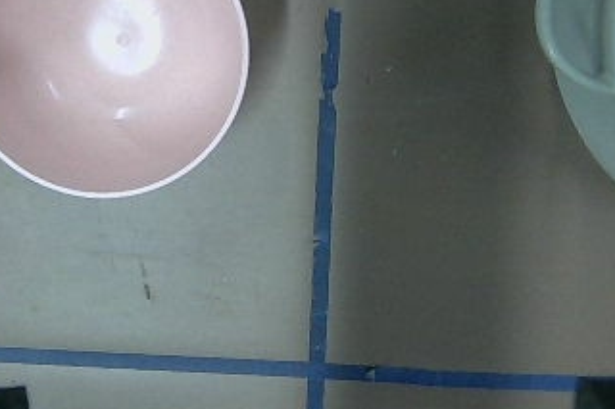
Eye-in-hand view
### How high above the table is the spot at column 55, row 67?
roughly 1.5 centimeters

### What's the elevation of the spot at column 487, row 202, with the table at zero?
roughly 0.0 centimeters

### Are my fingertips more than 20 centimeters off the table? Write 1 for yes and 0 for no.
1

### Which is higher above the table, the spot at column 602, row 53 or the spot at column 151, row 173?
the spot at column 602, row 53

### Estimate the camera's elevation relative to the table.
roughly 50.8 centimeters

